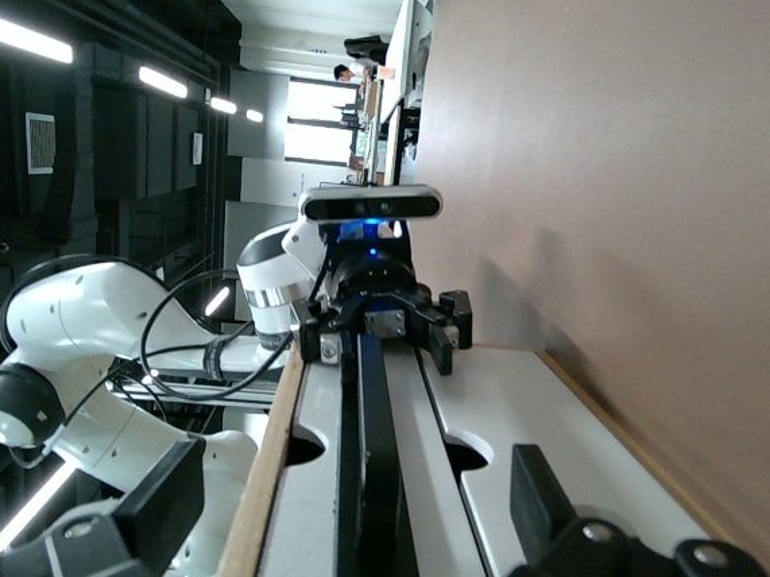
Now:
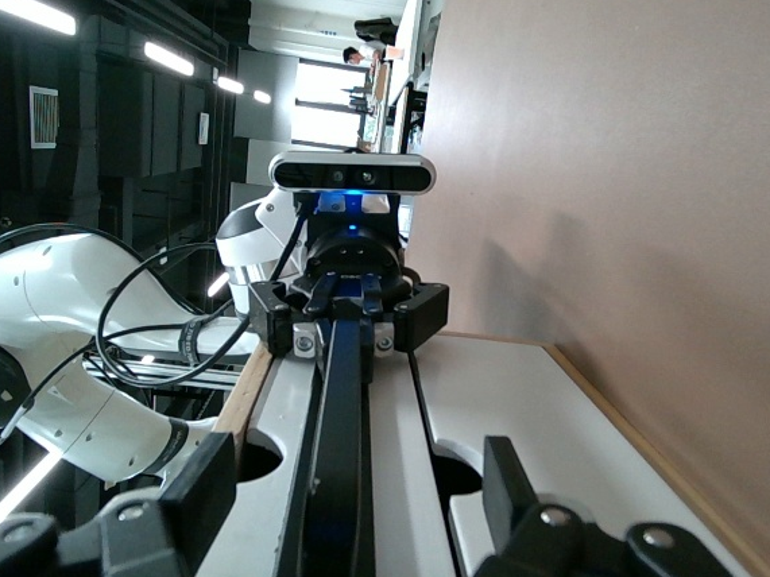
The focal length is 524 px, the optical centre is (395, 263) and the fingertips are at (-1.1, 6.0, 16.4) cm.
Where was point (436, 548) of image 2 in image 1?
[453, 506]
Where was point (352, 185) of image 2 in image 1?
[371, 215]
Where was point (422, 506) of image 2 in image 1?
[441, 477]
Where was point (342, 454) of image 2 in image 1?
[383, 436]
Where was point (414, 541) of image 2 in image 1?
[436, 502]
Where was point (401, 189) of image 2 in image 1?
[413, 216]
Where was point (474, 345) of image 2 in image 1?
[475, 352]
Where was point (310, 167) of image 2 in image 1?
[335, 202]
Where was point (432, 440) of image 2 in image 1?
[443, 430]
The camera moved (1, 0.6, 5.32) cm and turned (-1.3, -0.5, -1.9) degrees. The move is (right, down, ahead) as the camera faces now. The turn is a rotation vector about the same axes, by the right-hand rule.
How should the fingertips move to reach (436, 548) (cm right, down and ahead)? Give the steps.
Match in image 1: (453, 506)
Lens distortion: small
Corrected for the turn = (453, 506) rotated by (1.3, 0.5, 1.9) degrees = (449, 494)
Shift in y = 494 - 548 = -54 px
Pixels from centre = 494 - 263 = 231 px
Depth = (focal length * move down - pixels from centre * move ahead) / shift = (524 * 0.6 - 231 * 5.32) / (-54) = (314.4 - 1228.92) / (-54) = -914.52 / (-54) = 16.9 cm
Right of the camera = (x - centre x) * depth / focal length = (436 - 395) * 16.9 / 524 = 1.3 cm
Down from the camera = (y - centre y) * depth / focal length = (548 - 263) * 16.9 / 524 = 9.2 cm
From the fingertips = (right, down, depth) - fingertips = (1.3, 9.2, 16.9) - (-1.1, 6.0, 16.4) = (2.4, 3.2, 0.5) cm
Between the fingers? no
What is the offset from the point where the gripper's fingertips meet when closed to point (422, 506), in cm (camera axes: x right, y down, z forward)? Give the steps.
Match in image 1: (441, 477)
Lens distortion: small
Corrected for the turn = (441, 477) rotated by (1.3, 0.5, 1.9) degrees = (438, 465)
Shift in y = 465 - 506 = -41 px
Pixels from centre = 465 - 263 = 202 px
Depth = (focal length * move down - pixels from centre * move ahead) / shift = (524 * 0.6 - 202 * 5.32) / (-41) = (314.4 - 1074.64) / (-41) = -760.24 / (-41) = 18.5 cm
Right of the camera = (x - centre x) * depth / focal length = (422 - 395) * 18.5 / 524 = 1.0 cm
Down from the camera = (y - centre y) * depth / focal length = (506 - 263) * 18.5 / 524 = 8.6 cm
From the fingertips = (right, down, depth) - fingertips = (1.0, 8.6, 18.5) - (-1.1, 6.0, 16.4) = (2.1, 2.6, 2.1) cm
Between the fingers? no
